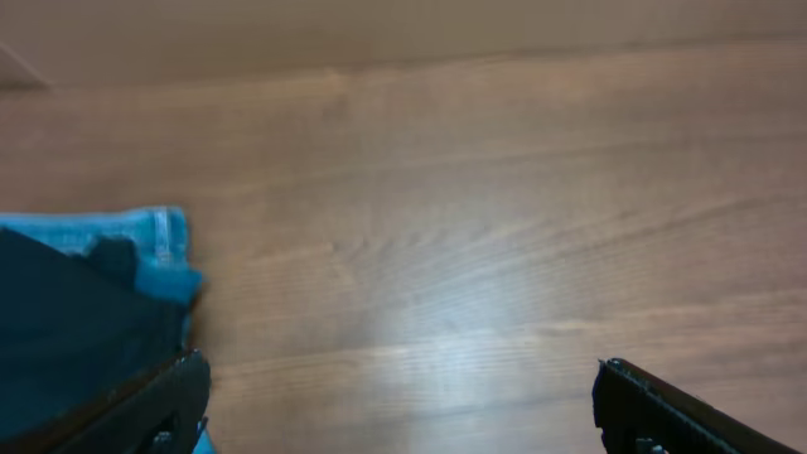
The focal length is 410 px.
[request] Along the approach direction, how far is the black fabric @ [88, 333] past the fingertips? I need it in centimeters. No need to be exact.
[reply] 17 cm.
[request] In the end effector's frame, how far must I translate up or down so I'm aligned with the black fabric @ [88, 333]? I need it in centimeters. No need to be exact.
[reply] Down by 14 cm.
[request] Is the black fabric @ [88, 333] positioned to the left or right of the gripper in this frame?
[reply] Left.
